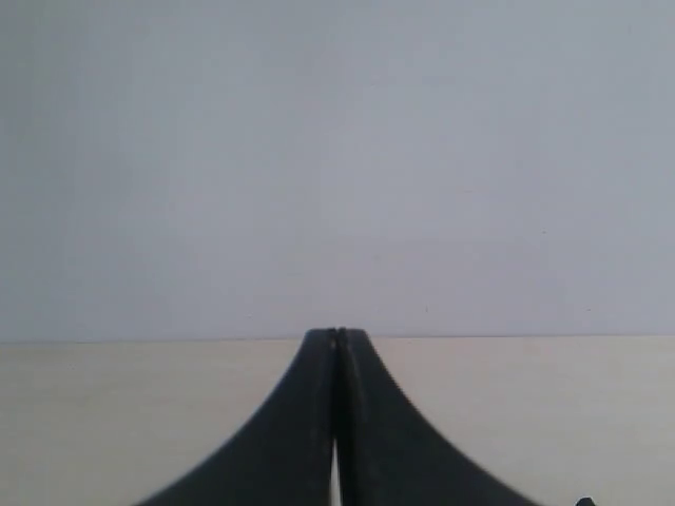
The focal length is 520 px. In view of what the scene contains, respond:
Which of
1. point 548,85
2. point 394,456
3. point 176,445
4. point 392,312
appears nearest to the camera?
point 394,456

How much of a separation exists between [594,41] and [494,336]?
41.8 cm

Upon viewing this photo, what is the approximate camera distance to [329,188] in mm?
677

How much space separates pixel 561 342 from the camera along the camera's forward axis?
0.764 meters

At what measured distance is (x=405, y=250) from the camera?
2.350ft

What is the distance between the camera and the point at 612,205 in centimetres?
72.0

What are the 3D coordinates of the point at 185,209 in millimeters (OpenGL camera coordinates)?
(-194, 26, -670)

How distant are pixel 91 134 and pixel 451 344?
0.552m

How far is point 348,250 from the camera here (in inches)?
27.90

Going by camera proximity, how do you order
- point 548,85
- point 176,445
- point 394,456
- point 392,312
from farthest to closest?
point 392,312, point 548,85, point 176,445, point 394,456

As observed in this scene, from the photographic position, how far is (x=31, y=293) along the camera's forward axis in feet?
2.253

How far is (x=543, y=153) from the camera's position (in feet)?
2.253

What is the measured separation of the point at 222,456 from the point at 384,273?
2.173 ft

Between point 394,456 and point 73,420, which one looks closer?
point 394,456

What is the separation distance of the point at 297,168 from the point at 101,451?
38.1 centimetres

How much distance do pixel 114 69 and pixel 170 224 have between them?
196mm

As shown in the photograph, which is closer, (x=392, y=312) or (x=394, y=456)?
(x=394, y=456)

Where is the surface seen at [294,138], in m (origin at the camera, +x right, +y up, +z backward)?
(-0.051, 0.115, -0.652)

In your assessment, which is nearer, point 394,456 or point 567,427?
point 394,456

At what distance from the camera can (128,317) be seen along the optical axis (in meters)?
0.711

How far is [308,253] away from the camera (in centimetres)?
70.5

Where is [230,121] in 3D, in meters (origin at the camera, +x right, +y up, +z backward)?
(-0.129, 0.133, -0.639)

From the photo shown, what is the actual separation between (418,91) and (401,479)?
0.623m
